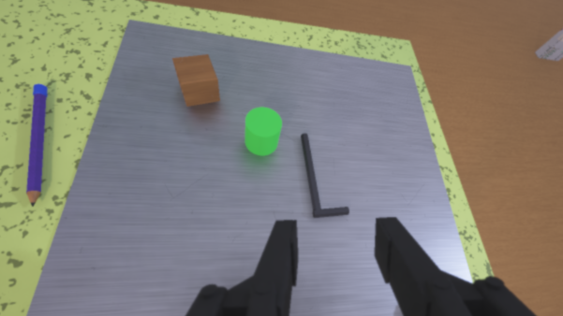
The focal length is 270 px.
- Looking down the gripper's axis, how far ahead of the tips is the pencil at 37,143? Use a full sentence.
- Along the gripper's pointing direction, the pencil at 37,143 lies ahead of the fingertips by 7.7 cm.
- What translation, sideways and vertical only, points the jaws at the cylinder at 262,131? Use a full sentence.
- The alignment correction needed for the cylinder at 262,131 in the gripper's frame is 5.0 cm left and 4.0 cm up.
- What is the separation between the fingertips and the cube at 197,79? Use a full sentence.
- The Euclidean distance from the gripper fingertips to the cube at 197,79 is 17.5 cm.
